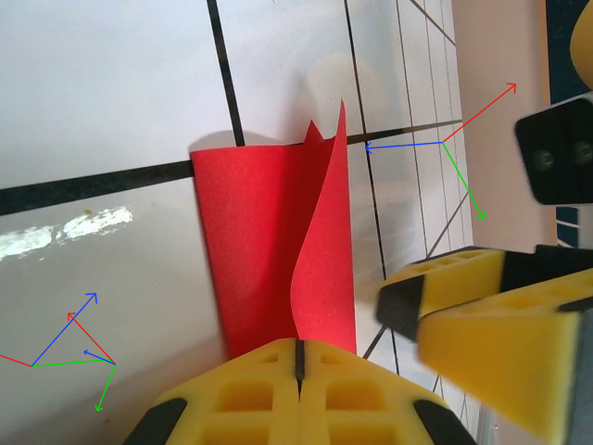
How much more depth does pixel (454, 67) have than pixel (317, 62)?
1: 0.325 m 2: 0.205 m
1
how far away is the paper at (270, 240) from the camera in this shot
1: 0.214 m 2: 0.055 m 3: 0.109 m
3
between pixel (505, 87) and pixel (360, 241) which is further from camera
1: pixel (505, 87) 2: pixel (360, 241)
1
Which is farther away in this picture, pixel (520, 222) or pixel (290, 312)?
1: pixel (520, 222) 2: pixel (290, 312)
1
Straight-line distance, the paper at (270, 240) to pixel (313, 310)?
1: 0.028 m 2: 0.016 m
1
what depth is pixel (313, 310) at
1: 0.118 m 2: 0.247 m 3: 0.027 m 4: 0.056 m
1
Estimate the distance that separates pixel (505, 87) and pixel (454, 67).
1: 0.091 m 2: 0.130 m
2
